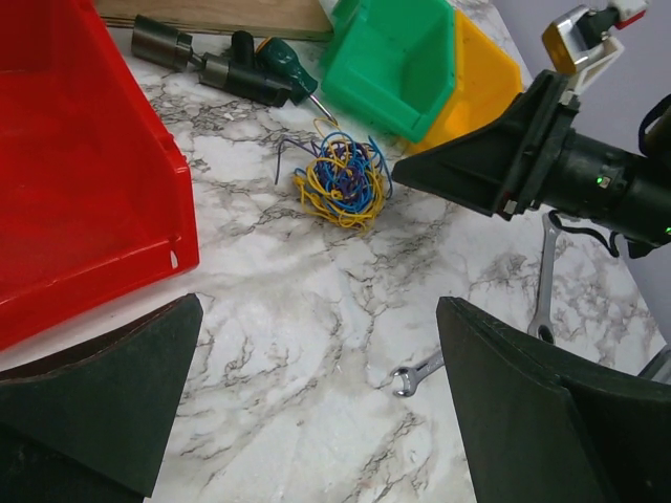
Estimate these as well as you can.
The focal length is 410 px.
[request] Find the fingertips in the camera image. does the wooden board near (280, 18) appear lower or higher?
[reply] higher
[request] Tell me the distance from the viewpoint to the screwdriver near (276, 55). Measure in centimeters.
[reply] roughly 35.8 cm
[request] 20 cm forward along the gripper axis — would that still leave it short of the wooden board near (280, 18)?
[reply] yes
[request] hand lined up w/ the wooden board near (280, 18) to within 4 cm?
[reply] no
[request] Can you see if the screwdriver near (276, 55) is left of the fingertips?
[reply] yes
